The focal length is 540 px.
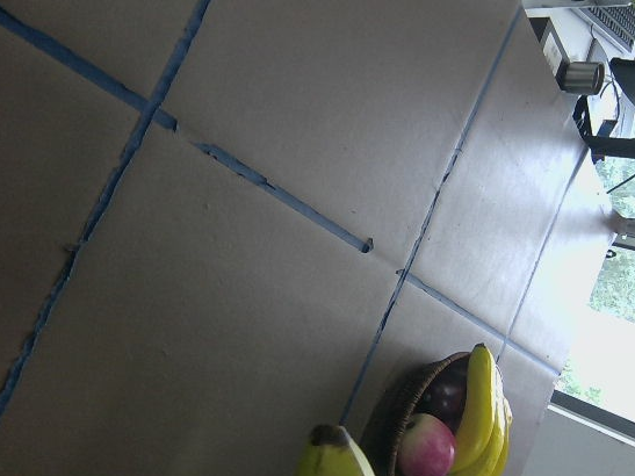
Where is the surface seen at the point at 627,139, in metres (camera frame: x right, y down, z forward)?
(0.641, -0.203, 1.120)

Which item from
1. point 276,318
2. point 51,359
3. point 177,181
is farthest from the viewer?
point 276,318

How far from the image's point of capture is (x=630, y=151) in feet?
3.67

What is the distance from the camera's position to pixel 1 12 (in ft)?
0.98

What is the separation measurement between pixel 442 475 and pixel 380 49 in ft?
1.70

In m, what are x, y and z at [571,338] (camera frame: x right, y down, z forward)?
(0.589, 0.233, 1.258)

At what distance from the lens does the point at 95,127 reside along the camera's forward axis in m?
0.35

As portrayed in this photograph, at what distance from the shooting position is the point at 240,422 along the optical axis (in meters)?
0.52

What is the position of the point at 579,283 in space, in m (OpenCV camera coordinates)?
(0.582, 0.102, 1.204)

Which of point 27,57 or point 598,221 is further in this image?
point 598,221

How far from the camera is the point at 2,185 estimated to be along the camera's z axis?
321mm

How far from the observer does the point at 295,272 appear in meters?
0.52

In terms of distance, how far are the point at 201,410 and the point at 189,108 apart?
0.858 ft

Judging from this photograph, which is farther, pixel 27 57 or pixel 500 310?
pixel 500 310

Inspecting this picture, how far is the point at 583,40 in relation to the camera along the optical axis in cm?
114.6

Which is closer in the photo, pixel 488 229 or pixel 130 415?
pixel 130 415

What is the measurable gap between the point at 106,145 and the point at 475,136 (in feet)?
1.65

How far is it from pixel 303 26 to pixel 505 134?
42.4 cm

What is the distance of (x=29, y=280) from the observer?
1.130ft

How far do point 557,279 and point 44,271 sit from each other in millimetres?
991

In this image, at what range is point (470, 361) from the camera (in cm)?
72.3

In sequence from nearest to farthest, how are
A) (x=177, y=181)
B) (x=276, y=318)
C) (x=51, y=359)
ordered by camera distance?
(x=51, y=359) < (x=177, y=181) < (x=276, y=318)

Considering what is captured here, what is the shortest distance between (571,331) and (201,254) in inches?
42.23
